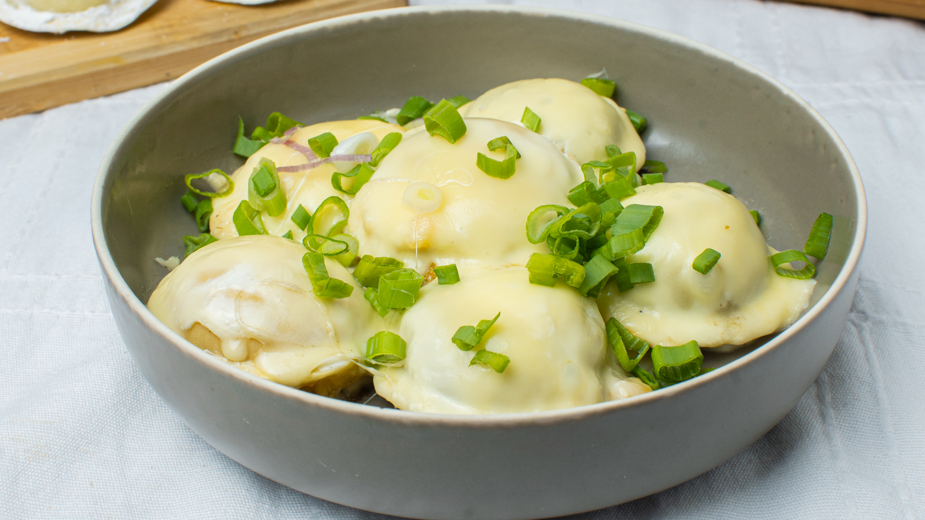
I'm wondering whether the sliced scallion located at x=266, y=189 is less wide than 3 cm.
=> Yes.
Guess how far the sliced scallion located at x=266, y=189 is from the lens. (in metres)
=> 0.282 m.
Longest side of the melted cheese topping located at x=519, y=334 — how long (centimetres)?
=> 6.5 cm.
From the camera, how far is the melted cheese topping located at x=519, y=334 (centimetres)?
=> 22.6 cm.
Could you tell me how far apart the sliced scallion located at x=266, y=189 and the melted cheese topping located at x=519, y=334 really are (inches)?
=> 4.0 in.
